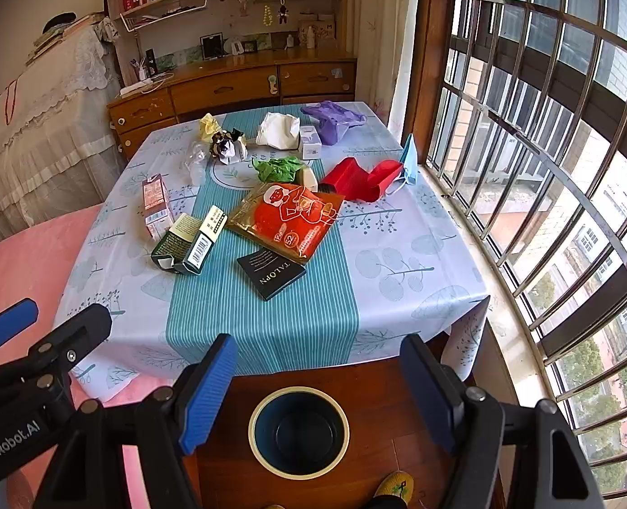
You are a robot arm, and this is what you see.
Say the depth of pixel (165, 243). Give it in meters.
0.343 m
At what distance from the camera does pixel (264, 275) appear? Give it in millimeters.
333 mm
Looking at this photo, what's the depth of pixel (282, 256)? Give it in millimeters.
348 mm
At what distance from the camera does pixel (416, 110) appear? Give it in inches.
36.6 in
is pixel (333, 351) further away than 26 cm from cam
yes
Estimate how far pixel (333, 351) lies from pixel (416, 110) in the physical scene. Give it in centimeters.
98.3 cm
